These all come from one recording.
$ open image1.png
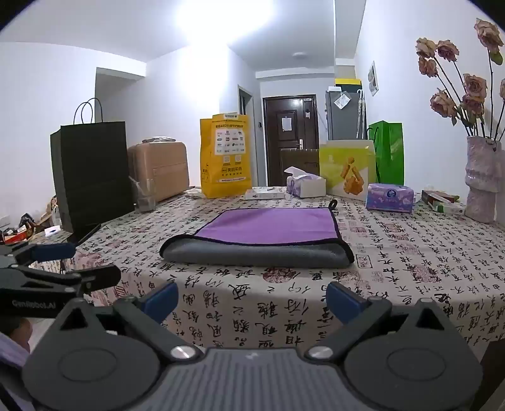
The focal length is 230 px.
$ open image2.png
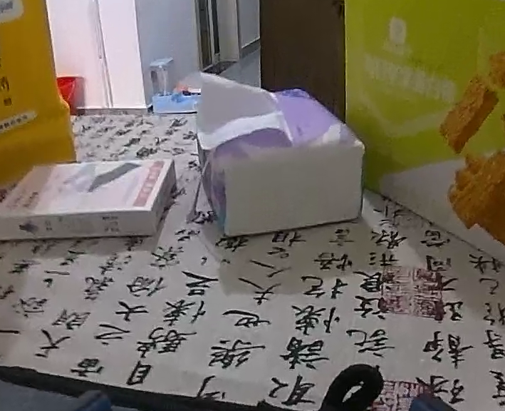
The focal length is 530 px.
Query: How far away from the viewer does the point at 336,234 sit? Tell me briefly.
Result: Looks like 361 mm.
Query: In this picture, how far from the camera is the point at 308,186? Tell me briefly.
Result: About 356 mm.
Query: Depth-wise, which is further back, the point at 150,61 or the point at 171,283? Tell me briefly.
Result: Farther: the point at 150,61
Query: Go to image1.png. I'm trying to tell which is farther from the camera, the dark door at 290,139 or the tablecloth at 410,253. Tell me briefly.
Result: The dark door is further away.
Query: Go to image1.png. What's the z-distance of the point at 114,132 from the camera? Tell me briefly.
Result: Maybe 624 mm.
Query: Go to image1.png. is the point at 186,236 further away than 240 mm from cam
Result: Yes.
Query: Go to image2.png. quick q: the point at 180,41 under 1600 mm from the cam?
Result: No.
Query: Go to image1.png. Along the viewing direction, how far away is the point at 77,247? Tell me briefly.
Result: 429 mm or so.
